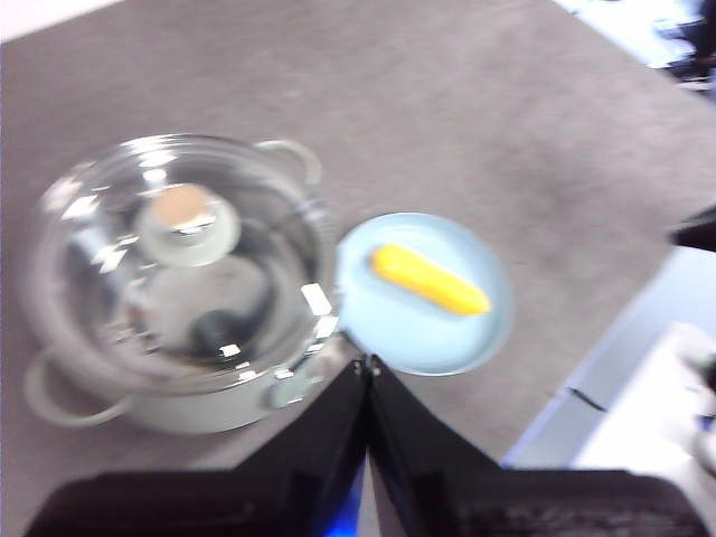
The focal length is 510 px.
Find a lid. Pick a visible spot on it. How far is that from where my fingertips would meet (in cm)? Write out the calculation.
Where the fingertips would meet: pixel (366, 371), depth: about 13.3 cm
Lid: pixel (205, 218), depth: about 36.3 cm
Forward = object depth - fingertip depth = 36.3 - 13.3 = 23.0 cm
Right of the fingertips: about -11.5 cm
Down from the fingertips: about -6.3 cm
Distance = sqrt(forward^2 + right^2 + down^2) = sqrt(23.0^2 + (-11.5)^2 + (-6.3)^2) = 26.5 cm
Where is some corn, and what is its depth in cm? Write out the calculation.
Position in the image: (398, 265)
Edges: (372, 252), (489, 310)
Span in pixels = sqrt((489 - 372)^2 + (310 - 252)^2) = 131 px
Real span: about 14.2 cm
Distance from the camera = focal length * real span / span in pixels = 510 * 14.2 / 131 = 55.3 cm
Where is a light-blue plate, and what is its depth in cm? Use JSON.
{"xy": [418, 338], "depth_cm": 54.5}
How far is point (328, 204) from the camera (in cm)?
61.7
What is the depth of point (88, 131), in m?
0.611
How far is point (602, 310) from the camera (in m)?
0.605
